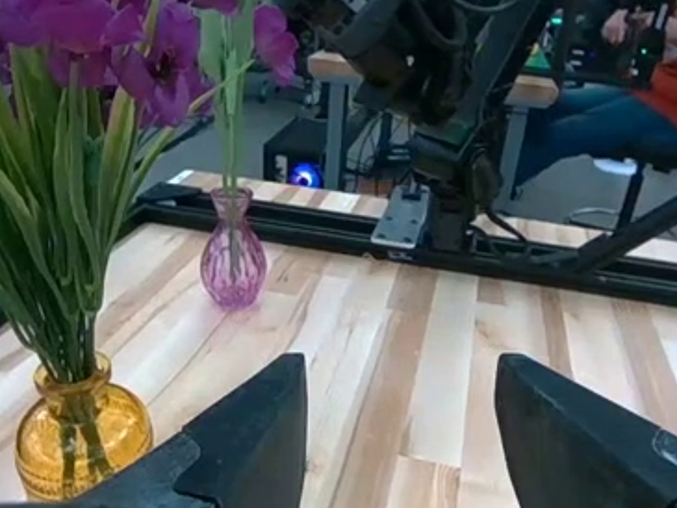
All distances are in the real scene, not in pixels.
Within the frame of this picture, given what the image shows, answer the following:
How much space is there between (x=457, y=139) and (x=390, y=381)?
25.8cm

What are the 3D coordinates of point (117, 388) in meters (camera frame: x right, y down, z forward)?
(-0.114, 0.070, 0.310)

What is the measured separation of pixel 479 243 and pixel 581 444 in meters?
0.649

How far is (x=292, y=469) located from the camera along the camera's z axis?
0.089 meters

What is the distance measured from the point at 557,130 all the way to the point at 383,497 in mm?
2236

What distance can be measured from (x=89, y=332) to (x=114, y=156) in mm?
93

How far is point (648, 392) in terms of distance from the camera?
0.497 metres

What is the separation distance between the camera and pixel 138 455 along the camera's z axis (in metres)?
0.299

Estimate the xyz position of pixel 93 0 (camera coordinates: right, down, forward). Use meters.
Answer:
(-0.062, -0.064, 0.154)

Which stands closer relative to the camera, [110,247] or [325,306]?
[110,247]

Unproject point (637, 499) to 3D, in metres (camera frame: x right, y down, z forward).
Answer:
(0.032, 0.026, 0.062)

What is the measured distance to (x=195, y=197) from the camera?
2.576ft

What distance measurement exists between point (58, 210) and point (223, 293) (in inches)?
14.09

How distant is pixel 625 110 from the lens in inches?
89.68

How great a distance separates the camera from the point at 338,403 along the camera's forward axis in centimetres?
46.3

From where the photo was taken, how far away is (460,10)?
20.38 inches

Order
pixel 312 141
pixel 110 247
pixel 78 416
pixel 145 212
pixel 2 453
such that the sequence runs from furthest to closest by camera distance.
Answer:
1. pixel 312 141
2. pixel 145 212
3. pixel 2 453
4. pixel 78 416
5. pixel 110 247

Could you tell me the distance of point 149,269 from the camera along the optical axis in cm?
63.9

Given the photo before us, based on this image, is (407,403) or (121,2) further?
(407,403)

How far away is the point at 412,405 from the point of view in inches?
18.44

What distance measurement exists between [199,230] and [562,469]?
686 mm

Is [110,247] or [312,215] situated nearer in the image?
[110,247]

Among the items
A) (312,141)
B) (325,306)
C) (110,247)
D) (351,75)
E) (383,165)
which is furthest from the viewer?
(383,165)
